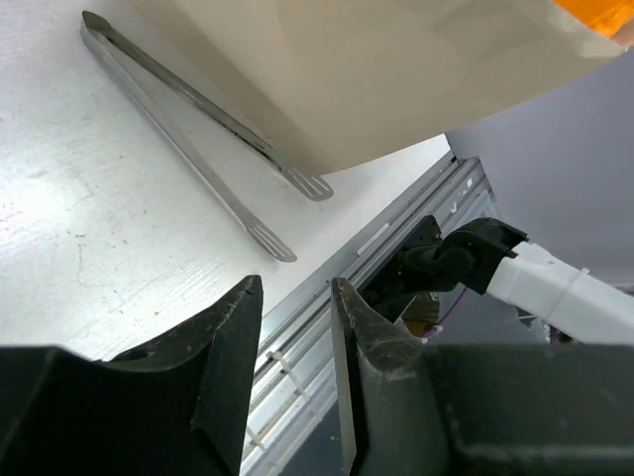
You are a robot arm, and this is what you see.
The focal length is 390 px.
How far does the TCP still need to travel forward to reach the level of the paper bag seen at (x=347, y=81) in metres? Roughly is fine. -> Around 0.17 meters to go.
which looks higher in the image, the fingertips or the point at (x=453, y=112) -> The point at (x=453, y=112) is higher in the image.
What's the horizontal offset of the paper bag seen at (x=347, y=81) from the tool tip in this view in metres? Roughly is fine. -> Roughly 0.03 meters to the right for the paper bag seen at (x=347, y=81).
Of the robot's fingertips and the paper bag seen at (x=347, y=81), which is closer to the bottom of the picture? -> The robot's fingertips are closer to the bottom edge than the paper bag seen at (x=347, y=81).
